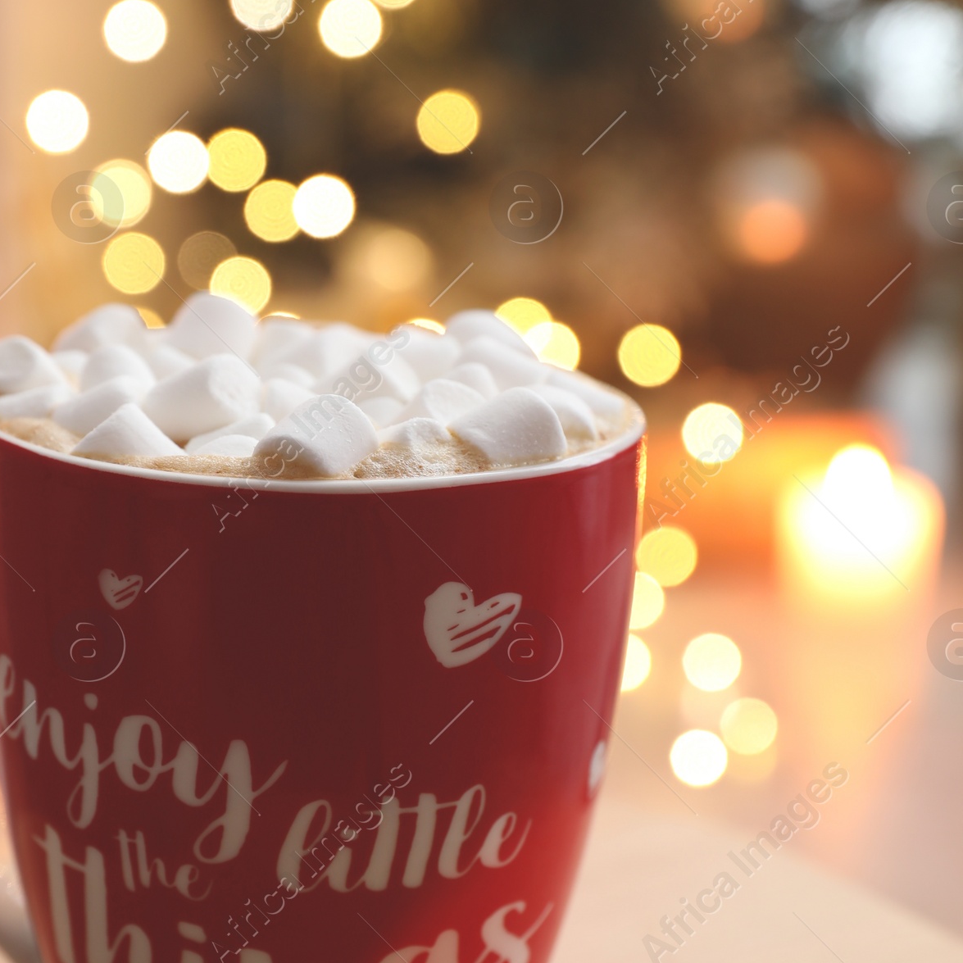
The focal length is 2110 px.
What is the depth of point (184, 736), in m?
0.274
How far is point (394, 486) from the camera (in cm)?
26.7
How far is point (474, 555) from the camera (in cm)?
27.2
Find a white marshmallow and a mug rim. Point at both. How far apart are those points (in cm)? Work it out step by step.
White marshmallow: at (319, 438), depth ≈ 26.7 cm
Mug rim: at (326, 488), depth ≈ 26.4 cm
Gap across the image ≈ 0.6 cm
Depth gap = 26.7 − 26.4 = 0.3 cm
Distance = √(gap across the image² + depth gap²) = √(0.6² + 0.3²) = 0.7 cm
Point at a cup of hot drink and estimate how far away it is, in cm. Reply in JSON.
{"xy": [264, 704], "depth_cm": 27.2}
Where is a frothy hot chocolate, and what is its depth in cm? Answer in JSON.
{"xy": [291, 393], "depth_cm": 29.2}
